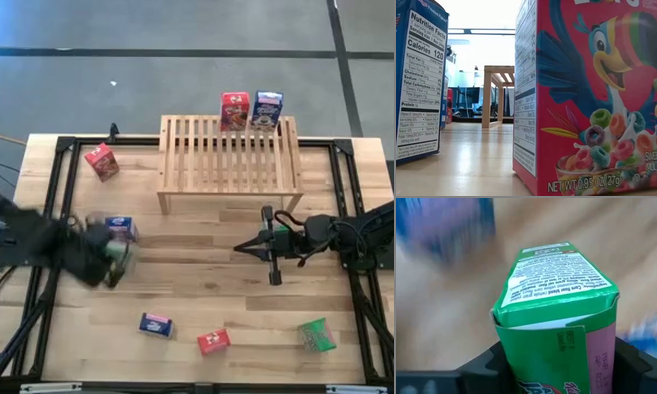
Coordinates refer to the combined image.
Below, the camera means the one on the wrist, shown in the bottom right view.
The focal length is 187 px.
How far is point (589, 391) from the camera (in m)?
0.068
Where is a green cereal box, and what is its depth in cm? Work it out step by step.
Location: (554, 313)
Opposite edges: (495, 323), (615, 323)
Size in the image = 615 − 495 = 120 px
True size ≈ 3.9 cm
Depth = focal length × true size / size in the image = 187 × 3.9 / 120 = 6.1 cm
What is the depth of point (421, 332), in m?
0.231
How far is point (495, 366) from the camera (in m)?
0.061
